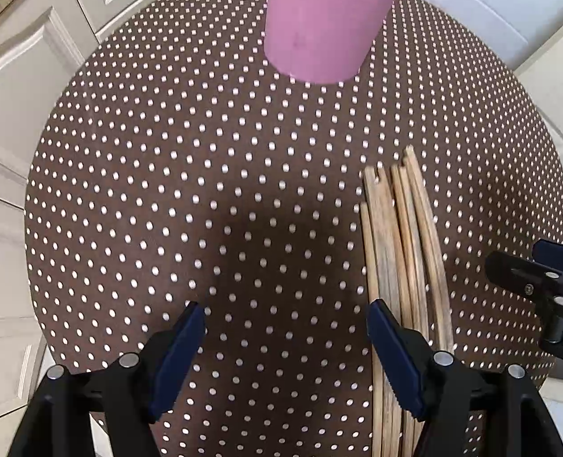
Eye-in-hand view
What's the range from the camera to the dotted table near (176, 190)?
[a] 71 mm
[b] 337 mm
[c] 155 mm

[c]

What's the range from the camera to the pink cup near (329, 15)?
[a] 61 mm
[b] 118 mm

[b]

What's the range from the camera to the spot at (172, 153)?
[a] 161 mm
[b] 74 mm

[a]

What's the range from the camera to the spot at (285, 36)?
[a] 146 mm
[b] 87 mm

[a]

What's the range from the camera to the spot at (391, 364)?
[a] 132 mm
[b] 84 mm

[b]

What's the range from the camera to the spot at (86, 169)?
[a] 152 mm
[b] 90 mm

[a]

